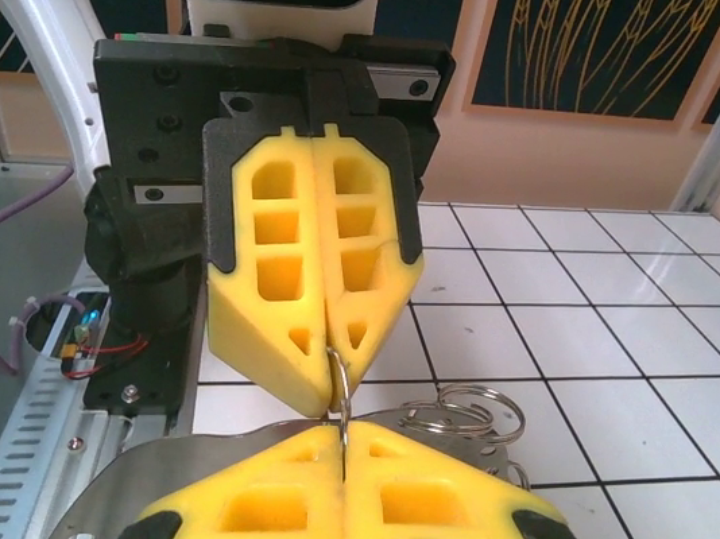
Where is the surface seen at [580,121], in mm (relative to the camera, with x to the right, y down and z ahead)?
(309, -208, 757)

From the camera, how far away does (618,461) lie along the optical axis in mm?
419

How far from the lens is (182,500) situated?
0.217 feet

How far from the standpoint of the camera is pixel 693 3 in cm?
68.3

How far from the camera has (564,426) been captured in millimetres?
439

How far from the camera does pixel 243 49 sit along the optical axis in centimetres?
14.1

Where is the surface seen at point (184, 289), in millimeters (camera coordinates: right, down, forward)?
(-143, 16, 425)

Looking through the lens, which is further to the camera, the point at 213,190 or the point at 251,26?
the point at 251,26

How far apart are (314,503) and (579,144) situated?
80.7 cm

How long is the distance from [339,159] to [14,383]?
39.0 cm

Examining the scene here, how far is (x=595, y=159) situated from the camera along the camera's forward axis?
0.795 meters

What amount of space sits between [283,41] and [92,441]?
32.9 centimetres

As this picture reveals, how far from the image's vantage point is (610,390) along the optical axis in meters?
0.480

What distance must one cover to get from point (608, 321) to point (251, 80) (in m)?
0.517

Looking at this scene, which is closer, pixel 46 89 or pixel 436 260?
pixel 46 89

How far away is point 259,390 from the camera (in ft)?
1.387

